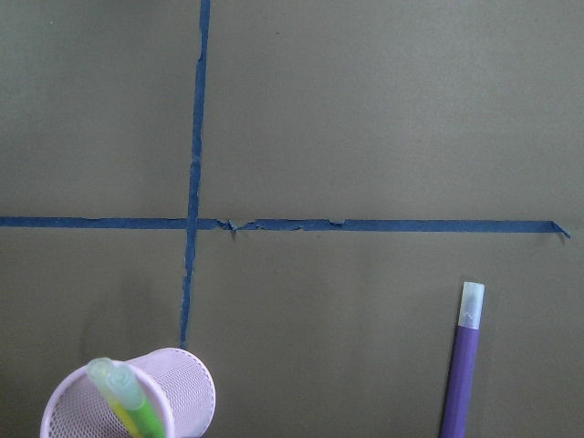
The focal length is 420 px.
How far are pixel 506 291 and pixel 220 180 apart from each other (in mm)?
260

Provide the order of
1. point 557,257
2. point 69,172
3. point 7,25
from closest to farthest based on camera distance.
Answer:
1. point 557,257
2. point 69,172
3. point 7,25

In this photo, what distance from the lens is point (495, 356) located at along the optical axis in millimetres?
330

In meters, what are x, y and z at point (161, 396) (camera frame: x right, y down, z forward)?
(-0.081, 0.110, 0.260)

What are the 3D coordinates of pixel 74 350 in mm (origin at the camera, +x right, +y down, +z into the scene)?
(-196, 120, 378)

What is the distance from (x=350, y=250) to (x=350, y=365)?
94 millimetres

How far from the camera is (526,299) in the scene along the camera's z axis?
334 mm

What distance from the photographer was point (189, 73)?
1.341 ft

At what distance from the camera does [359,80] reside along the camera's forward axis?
38.4cm

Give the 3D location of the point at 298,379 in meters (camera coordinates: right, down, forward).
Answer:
(0.005, 0.133, 0.348)

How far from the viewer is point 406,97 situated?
37.5 centimetres

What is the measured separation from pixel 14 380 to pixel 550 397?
1.488 ft

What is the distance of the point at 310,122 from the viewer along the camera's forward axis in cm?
38.4

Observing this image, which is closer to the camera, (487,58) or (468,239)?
(468,239)

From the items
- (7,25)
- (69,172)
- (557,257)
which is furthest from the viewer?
(7,25)

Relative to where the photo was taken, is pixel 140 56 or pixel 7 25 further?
pixel 7 25

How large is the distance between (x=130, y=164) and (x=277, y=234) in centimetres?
15.8

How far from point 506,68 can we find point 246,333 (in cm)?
32.1

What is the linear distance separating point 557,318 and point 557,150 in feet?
0.449

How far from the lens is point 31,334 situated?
1.266 ft

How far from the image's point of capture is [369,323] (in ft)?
1.140

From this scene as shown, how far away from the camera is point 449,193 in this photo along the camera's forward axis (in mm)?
356

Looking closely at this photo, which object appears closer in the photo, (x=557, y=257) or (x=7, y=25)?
(x=557, y=257)
